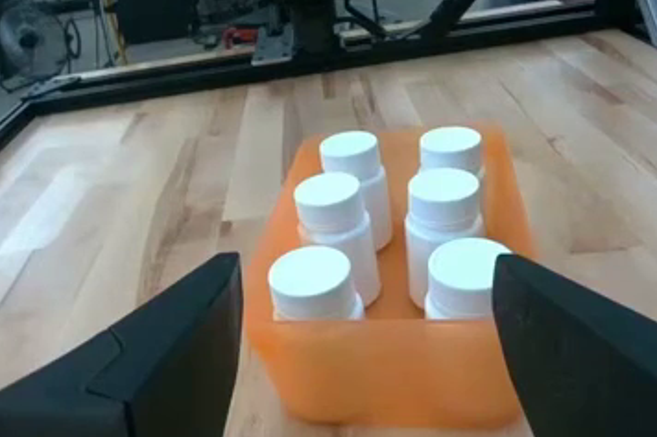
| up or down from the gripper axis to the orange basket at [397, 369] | down |
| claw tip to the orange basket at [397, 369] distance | 16 centimetres |
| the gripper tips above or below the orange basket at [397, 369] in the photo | above |
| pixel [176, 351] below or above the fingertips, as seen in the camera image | below |
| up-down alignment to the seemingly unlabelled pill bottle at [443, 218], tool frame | down by 6 centimetres |
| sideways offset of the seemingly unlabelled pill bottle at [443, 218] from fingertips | right by 5 centimetres |
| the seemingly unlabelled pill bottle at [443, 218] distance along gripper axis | 17 centimetres |
